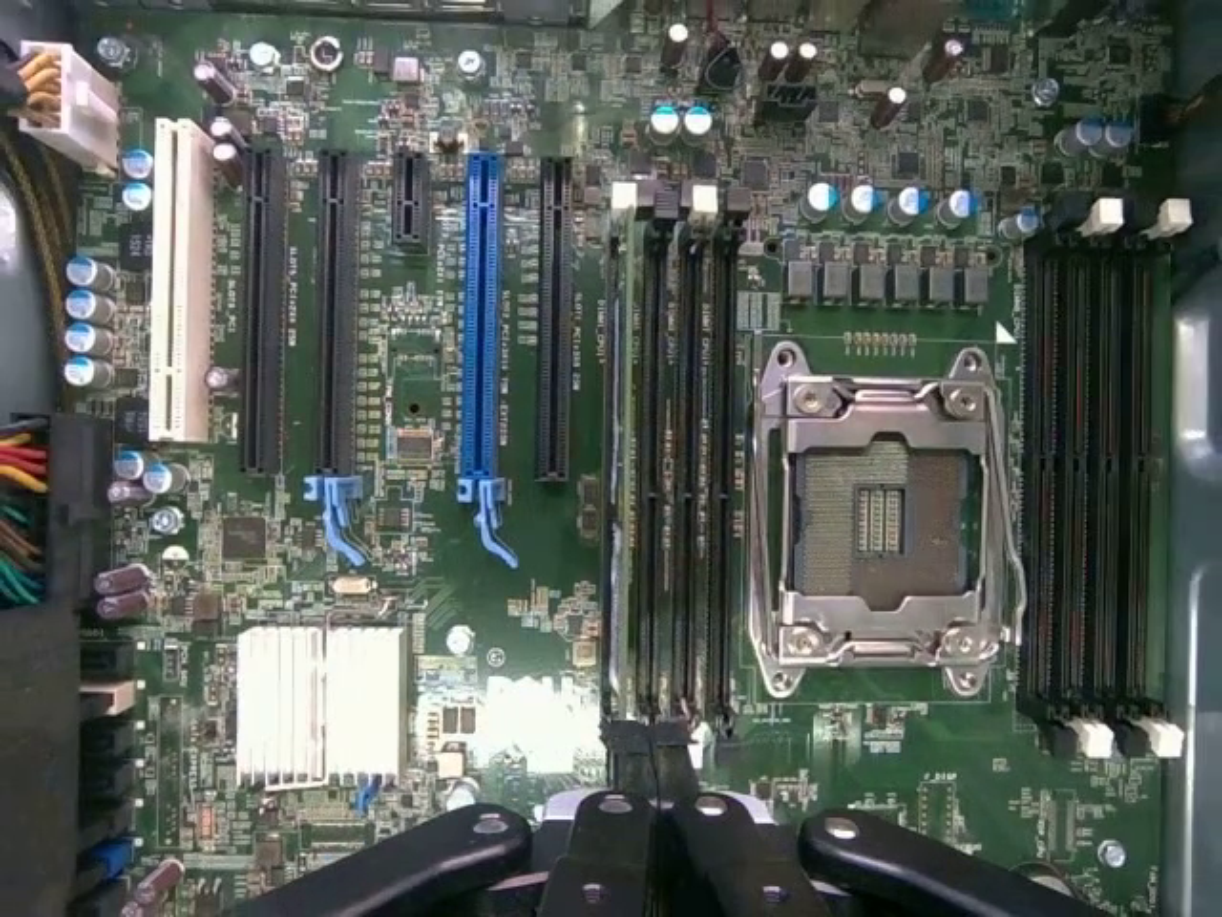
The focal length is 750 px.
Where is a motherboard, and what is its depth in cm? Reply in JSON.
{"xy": [697, 371], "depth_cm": 22.1}
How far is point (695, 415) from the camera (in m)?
0.221
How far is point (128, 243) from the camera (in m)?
0.210
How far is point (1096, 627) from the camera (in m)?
0.225
